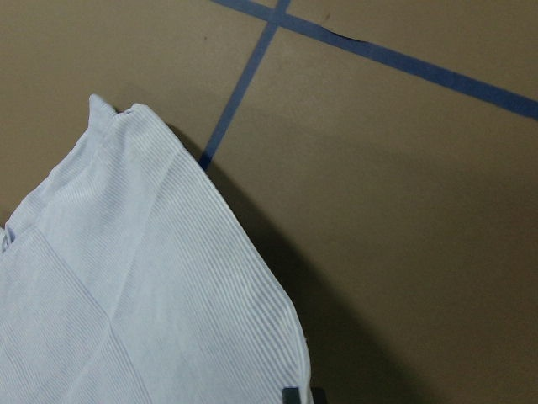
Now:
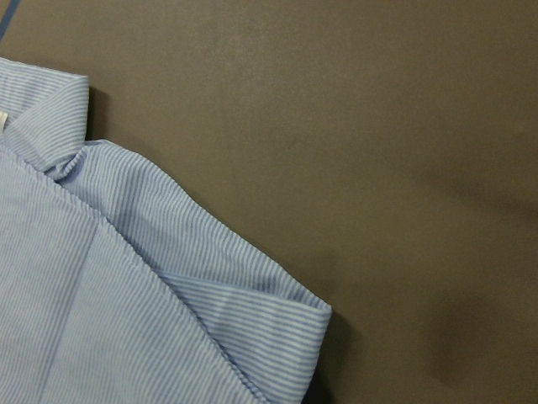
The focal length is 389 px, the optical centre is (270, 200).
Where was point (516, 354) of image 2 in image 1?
out of view
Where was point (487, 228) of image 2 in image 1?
out of view
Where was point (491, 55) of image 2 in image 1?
out of view
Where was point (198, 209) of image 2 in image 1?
out of view
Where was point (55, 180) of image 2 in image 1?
out of view
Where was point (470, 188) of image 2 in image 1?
out of view
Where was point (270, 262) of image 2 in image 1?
out of view
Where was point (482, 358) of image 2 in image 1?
out of view
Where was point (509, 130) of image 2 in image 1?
out of view
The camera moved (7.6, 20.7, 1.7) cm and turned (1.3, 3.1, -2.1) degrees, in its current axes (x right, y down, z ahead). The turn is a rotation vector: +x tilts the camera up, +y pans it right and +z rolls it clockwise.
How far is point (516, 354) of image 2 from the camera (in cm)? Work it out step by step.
Match in image 1: out of view, so can't triangulate
Depth by eye ≈ 14.6 cm
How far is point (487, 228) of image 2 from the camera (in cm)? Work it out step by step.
Match in image 1: out of view, so can't triangulate
Depth by eye ≈ 15.5 cm
